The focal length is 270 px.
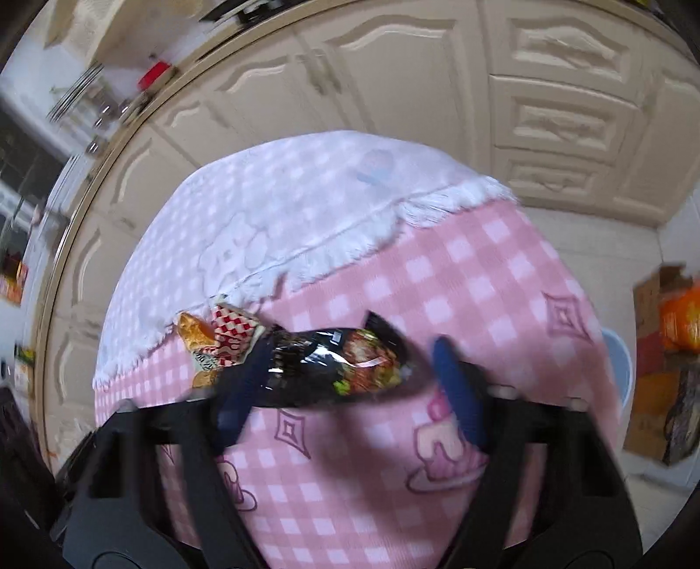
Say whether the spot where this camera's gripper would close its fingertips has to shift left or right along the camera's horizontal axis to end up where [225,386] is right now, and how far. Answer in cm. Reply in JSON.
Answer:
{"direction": "left", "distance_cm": 4.4}

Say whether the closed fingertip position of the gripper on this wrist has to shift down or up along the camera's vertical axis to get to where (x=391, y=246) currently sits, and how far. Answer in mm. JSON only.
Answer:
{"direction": "up", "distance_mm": 49}

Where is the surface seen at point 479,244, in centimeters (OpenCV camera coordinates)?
(6.7, -1.3, 13.0)

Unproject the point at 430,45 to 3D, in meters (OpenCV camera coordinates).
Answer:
(0.165, -0.470, 0.405)

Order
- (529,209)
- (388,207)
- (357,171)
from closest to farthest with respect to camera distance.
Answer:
(388,207)
(357,171)
(529,209)

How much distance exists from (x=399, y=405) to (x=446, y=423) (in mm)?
24

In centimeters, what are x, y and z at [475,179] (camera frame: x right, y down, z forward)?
(7.4, -5.4, 14.4)

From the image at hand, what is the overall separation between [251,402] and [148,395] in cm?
20.5

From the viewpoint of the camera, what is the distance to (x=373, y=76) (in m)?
0.527

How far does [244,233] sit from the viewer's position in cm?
20.0

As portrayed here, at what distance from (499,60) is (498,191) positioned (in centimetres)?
51.6

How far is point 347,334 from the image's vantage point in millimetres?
115

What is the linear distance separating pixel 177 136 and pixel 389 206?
114.9 centimetres

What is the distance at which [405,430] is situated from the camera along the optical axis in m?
0.109

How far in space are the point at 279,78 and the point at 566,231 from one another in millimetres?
1031

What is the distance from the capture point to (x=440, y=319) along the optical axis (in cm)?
12.4

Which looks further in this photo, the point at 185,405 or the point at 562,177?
the point at 562,177

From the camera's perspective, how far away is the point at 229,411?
69mm

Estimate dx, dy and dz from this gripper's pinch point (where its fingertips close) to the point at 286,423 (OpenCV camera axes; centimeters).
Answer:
(-3.8, 5.0, 0.2)

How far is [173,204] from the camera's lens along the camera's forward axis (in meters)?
0.286

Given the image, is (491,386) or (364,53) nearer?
(491,386)

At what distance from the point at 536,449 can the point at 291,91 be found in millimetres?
821

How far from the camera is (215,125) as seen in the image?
2.566 ft

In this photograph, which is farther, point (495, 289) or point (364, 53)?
point (364, 53)

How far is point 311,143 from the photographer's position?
0.216 m

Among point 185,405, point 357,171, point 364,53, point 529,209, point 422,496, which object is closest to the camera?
point 185,405

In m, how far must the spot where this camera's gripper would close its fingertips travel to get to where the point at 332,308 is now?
0.027
